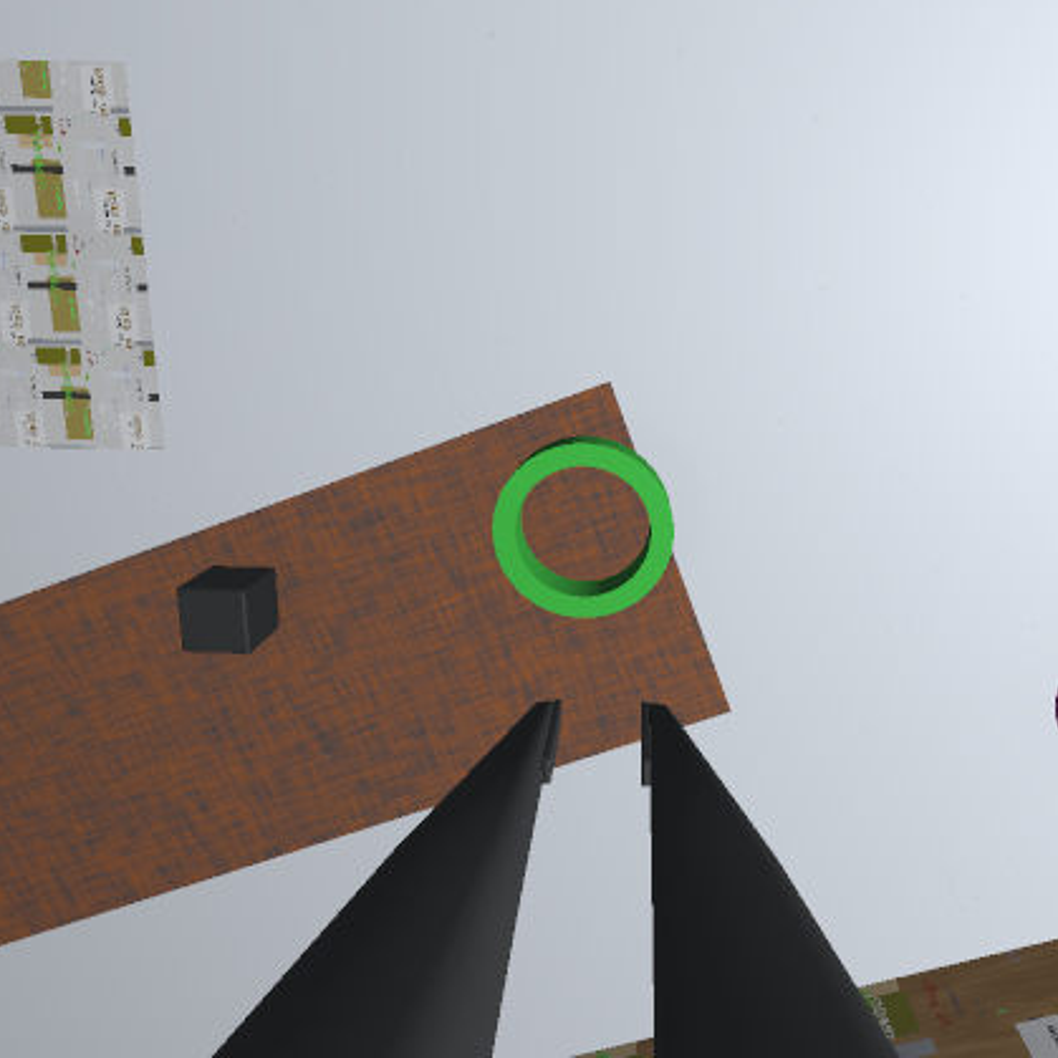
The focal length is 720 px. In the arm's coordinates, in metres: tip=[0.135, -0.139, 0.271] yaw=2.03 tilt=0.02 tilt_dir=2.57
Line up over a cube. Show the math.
Cube: at (228, 609)
Going straight down, the gripper lands at: (617, 460)
Offset right in the image ≈ -0.214 m
Offset up in the image ≈ -0.084 m
Image right, in the arm's axes = (cos(yaw), sin(yaw)) = (cos(2.03), sin(2.03)) = (-0.443, 0.896)
Image up, in the arm's axes = (-sin(yaw), cos(yaw)) = (-0.896, -0.443)
Move = offset right × image right + offset up × image up = -0.214 × (-0.443, 0.896) + (-0.084) × (-0.896, -0.443) = (0.170, -0.155) m
New position = tip + move = (0.135, -0.139) + (0.170, -0.155) = (0.305, -0.294) m
Length of the move = √(0.170² + (-0.155)²) = 0.230 m
Lined up to begin with (within 0.02 m)? 0.230 ≥ 0.02, so no
